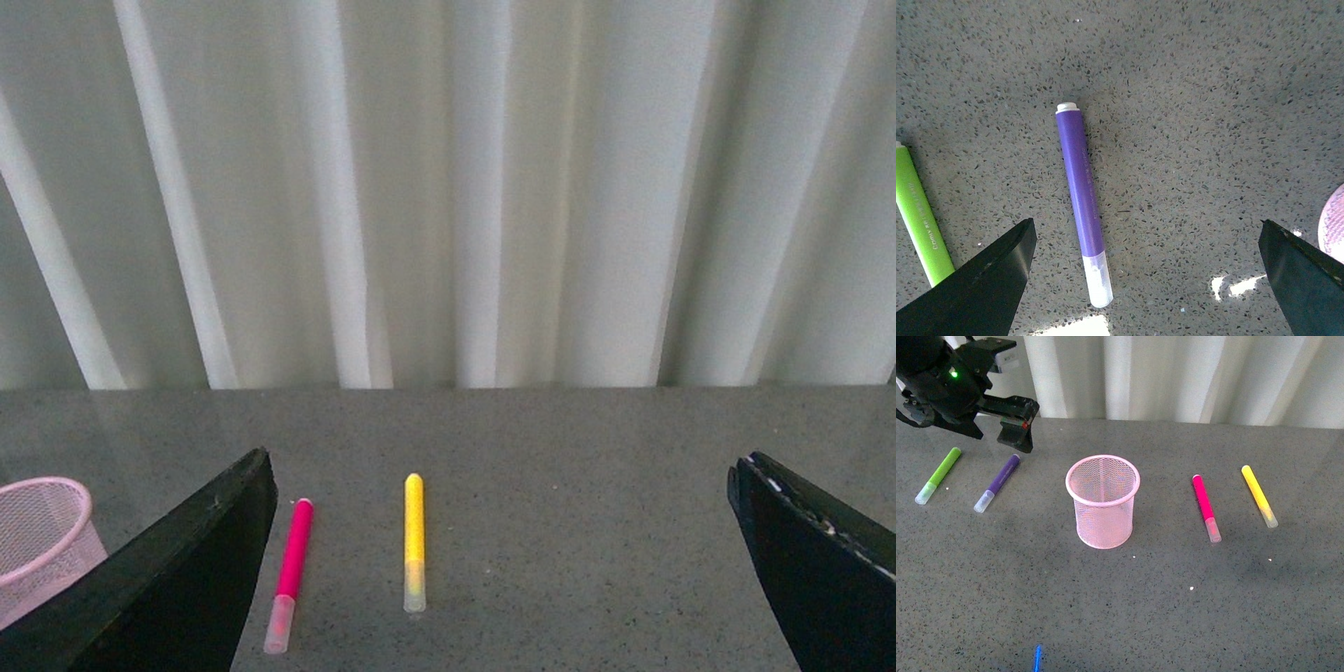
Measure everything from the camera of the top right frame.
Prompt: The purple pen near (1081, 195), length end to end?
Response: 12.9 cm

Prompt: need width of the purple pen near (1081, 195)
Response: 1.5 cm

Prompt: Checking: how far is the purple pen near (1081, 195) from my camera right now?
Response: 17.1 cm

